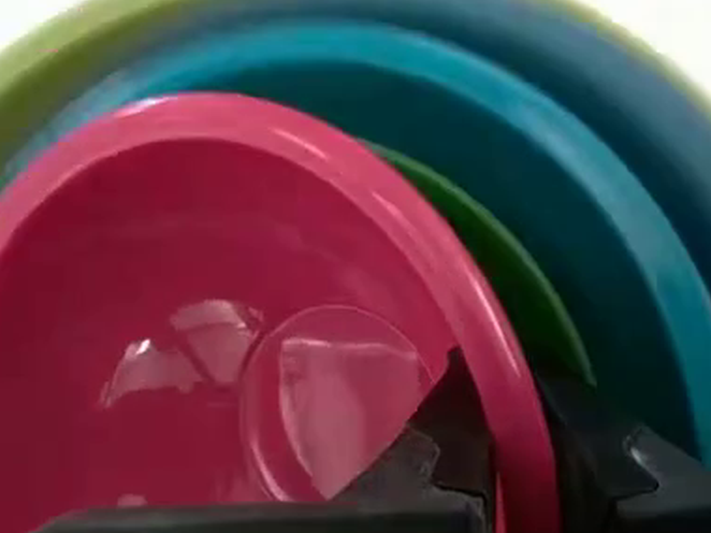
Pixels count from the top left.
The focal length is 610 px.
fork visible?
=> no
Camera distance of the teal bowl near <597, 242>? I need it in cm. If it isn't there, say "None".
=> It's 10.2 cm away.
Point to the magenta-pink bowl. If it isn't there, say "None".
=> <188, 309>
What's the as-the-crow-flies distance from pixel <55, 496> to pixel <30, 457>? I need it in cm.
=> 0.9 cm or so.
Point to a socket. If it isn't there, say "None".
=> None
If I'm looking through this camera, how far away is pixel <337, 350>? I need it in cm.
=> Close to 13.6 cm.
